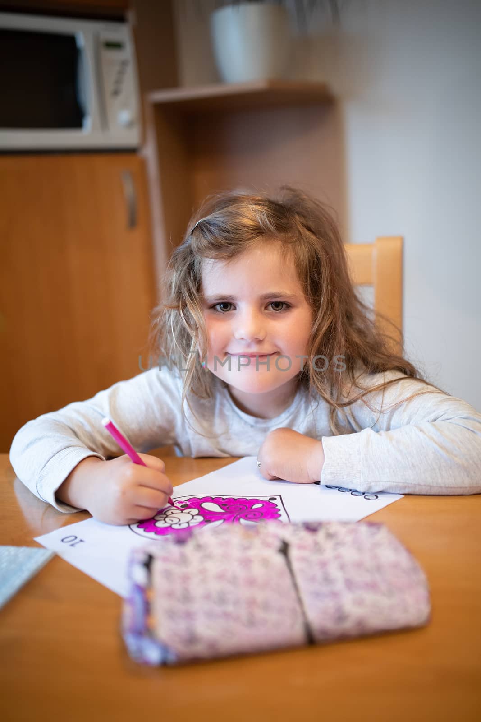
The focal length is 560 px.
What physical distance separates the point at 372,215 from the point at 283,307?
111 cm

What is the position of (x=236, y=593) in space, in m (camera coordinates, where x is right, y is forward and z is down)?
(0.00, 0.37, 0.15)

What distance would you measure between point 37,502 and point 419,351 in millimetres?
1284

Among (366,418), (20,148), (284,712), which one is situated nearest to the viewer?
(284,712)

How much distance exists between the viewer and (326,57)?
5.56 ft

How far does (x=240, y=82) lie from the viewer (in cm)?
157

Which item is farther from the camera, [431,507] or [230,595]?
[431,507]

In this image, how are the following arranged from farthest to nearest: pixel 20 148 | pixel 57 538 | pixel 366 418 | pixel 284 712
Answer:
pixel 20 148 → pixel 366 418 → pixel 57 538 → pixel 284 712

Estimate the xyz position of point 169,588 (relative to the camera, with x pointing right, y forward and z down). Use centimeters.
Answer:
(-5, 38, 15)

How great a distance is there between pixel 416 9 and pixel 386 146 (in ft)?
1.17

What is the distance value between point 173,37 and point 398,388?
1.60 meters

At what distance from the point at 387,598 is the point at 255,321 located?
1.31 feet

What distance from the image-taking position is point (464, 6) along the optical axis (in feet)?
4.86

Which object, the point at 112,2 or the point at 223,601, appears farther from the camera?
the point at 112,2

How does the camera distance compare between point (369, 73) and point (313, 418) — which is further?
point (369, 73)

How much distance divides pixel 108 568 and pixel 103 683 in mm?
138

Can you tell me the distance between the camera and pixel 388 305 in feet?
3.20

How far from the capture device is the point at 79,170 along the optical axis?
5.16ft

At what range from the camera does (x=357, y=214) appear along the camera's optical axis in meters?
1.75

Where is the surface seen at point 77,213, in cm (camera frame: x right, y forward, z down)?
(-46, 159, -42)

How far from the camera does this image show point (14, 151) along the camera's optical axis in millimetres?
1499

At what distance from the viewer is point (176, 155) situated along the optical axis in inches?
72.6

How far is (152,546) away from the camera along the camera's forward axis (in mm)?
425
